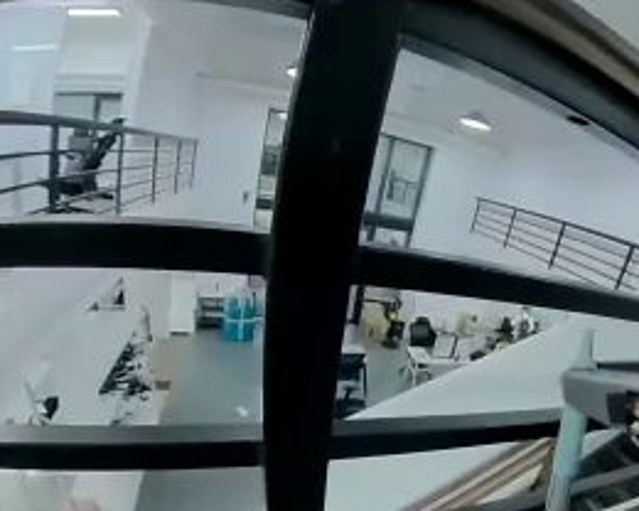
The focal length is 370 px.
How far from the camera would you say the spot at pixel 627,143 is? ~271 mm.
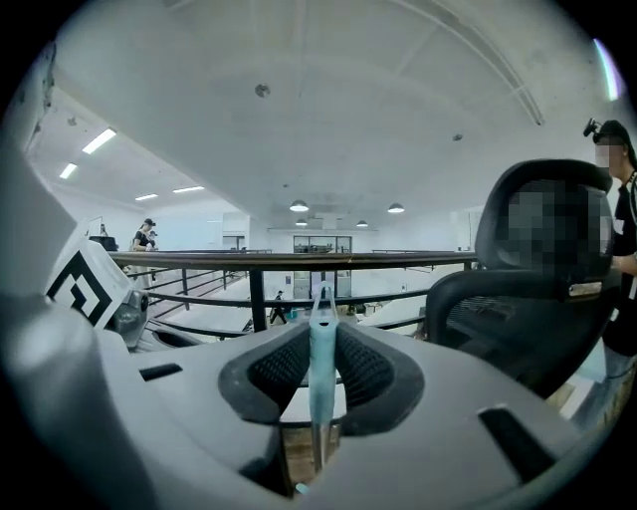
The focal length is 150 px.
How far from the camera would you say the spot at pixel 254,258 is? ~642 mm.
